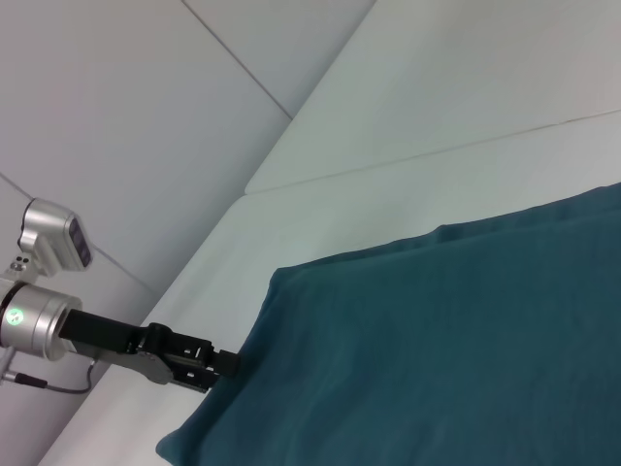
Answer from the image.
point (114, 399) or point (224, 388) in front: point (224, 388)
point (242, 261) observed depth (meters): 0.779
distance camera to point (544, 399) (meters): 0.317
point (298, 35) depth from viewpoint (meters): 1.077
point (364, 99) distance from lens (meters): 0.868
